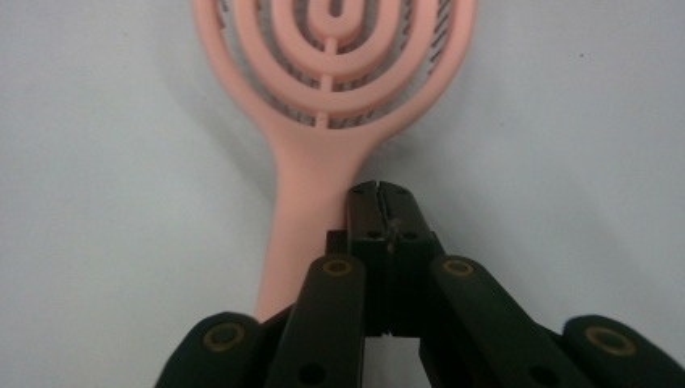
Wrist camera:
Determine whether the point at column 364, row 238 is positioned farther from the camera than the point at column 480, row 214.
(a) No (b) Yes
a
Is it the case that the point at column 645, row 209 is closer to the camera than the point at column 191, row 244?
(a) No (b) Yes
a
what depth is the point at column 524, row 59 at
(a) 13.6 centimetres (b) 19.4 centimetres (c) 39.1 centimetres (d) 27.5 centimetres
a
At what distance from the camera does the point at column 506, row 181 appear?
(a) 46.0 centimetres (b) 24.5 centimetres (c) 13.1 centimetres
c
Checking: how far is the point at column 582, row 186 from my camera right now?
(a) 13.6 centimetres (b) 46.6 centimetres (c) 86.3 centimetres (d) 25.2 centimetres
a
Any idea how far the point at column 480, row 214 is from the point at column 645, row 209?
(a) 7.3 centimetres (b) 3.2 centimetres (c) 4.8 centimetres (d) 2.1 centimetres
a
